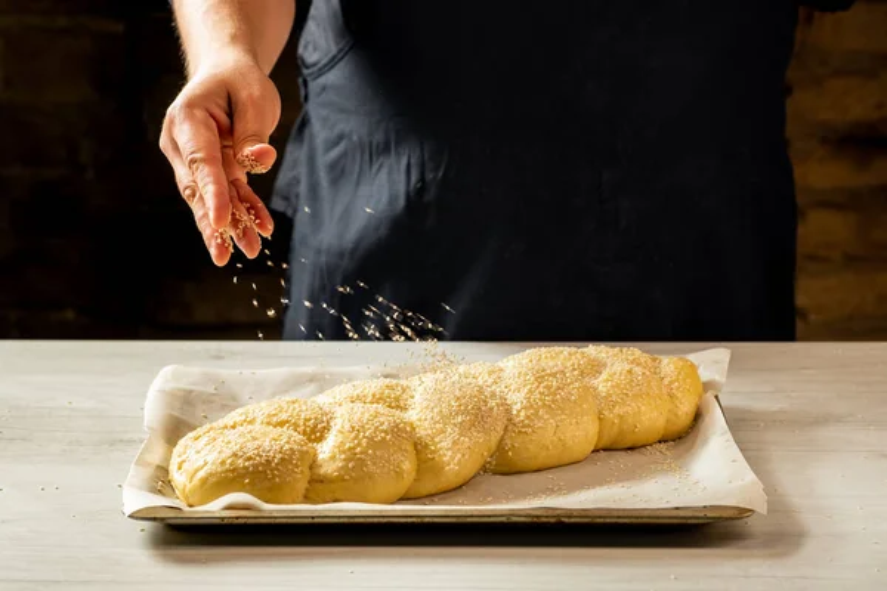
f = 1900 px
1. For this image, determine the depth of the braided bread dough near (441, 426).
130.0 cm.
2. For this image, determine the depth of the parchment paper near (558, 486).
129.6 cm.
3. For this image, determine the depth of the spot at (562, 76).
172.1 cm.
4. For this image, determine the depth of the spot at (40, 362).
158.2 cm.
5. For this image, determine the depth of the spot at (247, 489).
121.7 cm.
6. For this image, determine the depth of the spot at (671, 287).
176.4 cm.
